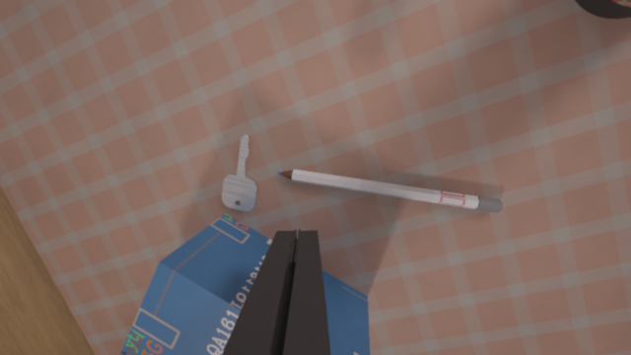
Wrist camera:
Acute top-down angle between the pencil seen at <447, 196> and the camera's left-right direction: 7°
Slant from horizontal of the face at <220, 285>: 90°
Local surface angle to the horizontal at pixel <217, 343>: 0°
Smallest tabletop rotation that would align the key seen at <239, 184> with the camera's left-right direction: 79°
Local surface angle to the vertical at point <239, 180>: 88°
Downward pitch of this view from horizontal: 74°
